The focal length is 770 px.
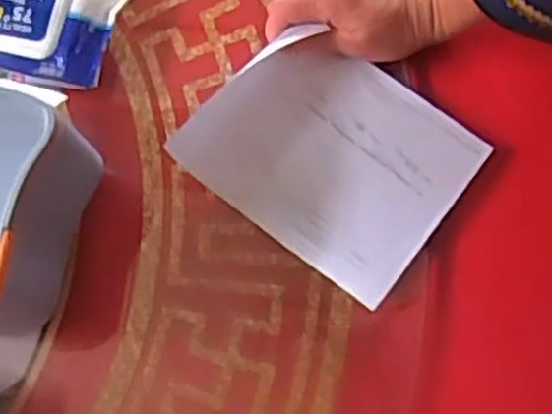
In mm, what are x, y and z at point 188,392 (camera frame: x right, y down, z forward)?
(-58, 126, 536)

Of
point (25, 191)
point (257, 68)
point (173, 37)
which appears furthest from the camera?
point (173, 37)

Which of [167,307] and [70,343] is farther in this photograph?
[70,343]

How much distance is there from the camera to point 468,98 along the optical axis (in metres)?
0.57

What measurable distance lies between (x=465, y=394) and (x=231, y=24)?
1.071ft

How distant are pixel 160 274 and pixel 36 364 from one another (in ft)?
0.34

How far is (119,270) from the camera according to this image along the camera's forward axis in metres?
0.64

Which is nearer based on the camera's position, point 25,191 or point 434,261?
point 25,191

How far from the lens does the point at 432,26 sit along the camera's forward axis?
0.54 metres

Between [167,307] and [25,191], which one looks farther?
[167,307]

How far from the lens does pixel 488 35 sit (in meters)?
0.57

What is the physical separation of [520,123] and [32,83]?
36.0 cm

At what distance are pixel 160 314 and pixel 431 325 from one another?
190mm

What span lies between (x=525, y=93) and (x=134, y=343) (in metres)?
0.34

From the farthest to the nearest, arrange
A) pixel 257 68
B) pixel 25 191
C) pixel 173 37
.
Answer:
pixel 173 37, pixel 257 68, pixel 25 191

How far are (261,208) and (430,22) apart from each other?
0.18m

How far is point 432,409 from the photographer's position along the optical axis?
20.16 inches

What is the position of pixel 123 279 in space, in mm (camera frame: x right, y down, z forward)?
(-123, 58, 639)

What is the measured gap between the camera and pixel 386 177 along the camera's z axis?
54.9 cm

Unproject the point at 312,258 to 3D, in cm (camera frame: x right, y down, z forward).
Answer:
(2.6, 3.5, 53.5)

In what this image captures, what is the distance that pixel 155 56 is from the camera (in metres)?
0.60

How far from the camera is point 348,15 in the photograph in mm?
532

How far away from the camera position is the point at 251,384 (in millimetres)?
533
